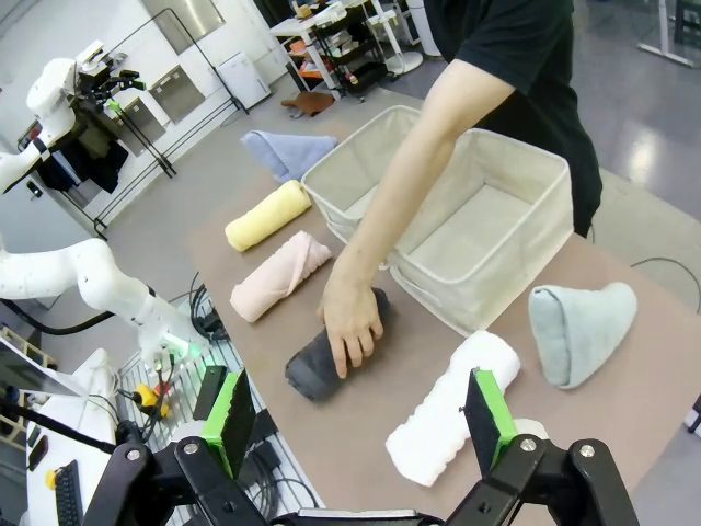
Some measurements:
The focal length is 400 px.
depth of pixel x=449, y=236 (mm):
721
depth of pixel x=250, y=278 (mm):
774
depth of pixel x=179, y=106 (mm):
3664
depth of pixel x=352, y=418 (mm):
596
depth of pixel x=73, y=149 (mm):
3016
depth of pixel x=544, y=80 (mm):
585
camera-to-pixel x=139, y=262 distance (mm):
3008
